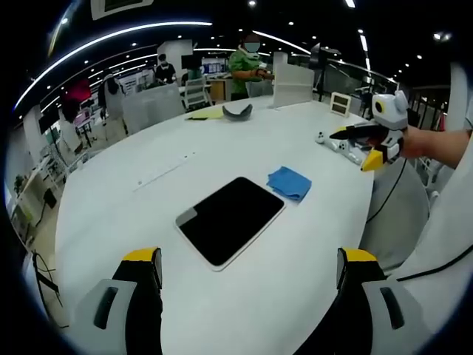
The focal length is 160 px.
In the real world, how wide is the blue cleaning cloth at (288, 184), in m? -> Somewhere near 0.120 m.
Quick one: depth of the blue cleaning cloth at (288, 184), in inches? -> The blue cleaning cloth at (288, 184) sits about 16.9 in away.
